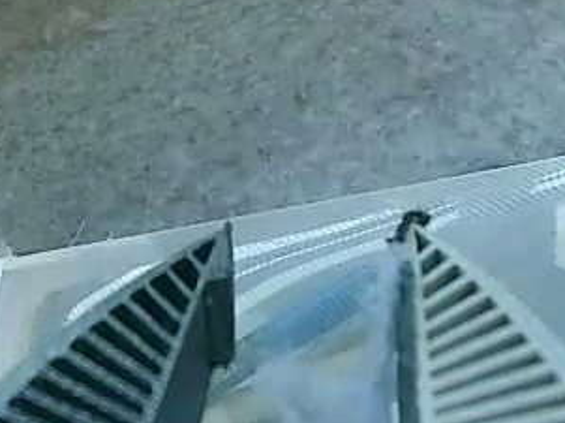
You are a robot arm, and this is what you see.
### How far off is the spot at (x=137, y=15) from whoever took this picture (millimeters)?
It's roughly 375 mm from the lens.

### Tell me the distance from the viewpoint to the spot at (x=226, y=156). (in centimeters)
Maybe 31.7 cm.

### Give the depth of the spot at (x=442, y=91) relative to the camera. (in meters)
It's 0.336 m away.

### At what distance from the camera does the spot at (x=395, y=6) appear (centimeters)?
Depth: 36.4 cm.

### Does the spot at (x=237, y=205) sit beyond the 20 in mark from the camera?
nope

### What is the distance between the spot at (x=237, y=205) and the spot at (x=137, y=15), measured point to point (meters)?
It comes to 0.122 m.

